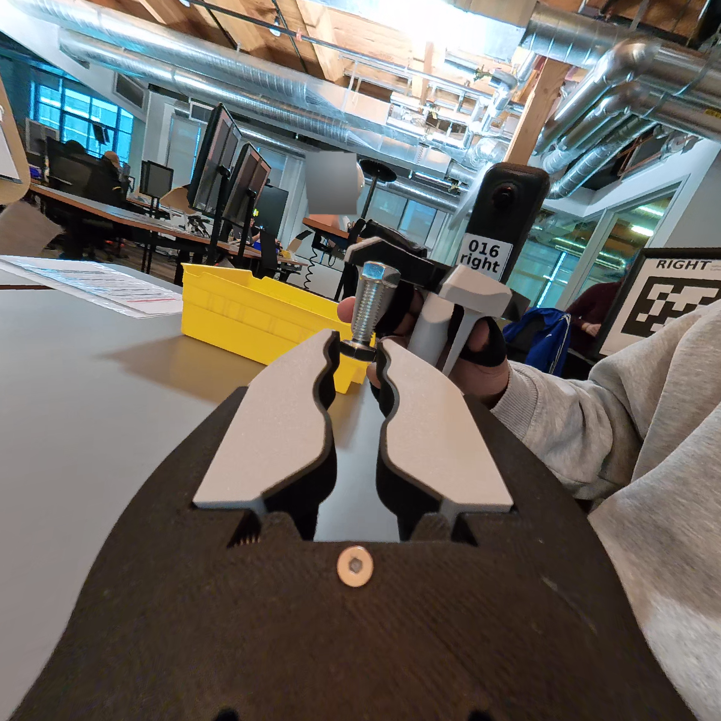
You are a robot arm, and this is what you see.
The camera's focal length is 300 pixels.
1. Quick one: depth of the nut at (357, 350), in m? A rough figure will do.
Approx. 0.14 meters.
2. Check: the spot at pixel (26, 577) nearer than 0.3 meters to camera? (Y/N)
Y.
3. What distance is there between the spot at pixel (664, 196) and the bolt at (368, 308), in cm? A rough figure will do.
Approx. 410 centimeters.
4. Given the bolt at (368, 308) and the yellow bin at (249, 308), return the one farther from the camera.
The yellow bin.
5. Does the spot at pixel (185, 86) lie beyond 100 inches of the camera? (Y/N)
Y.
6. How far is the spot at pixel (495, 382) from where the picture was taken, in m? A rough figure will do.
Approx. 0.25 meters.
